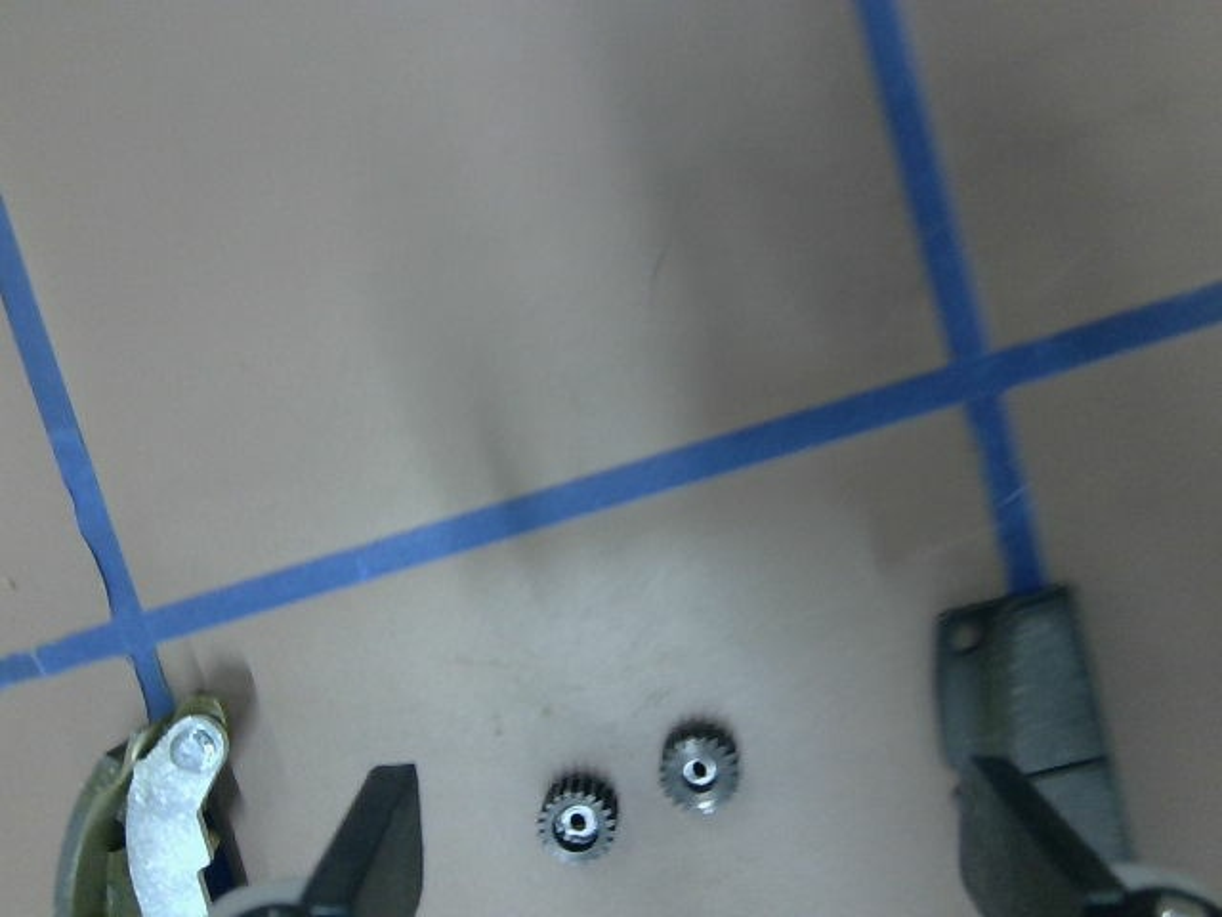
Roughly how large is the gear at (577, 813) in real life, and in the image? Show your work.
Physical size ~ 2.6 cm
Edge pixels: (577, 774), (577, 860)
Size in the image = 860 - 774 = 86 px
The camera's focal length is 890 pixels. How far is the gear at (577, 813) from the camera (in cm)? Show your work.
Depth = focal length * physical size / size in the image = 890 * 2.6 / 86 = 26.9 cm
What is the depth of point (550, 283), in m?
0.243
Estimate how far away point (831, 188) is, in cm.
23.4
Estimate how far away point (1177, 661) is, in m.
0.237
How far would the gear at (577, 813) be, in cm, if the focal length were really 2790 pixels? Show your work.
Depth = focal length * physical size / size in the image = 2790 * 2.6 / 86 = 84.3 cm
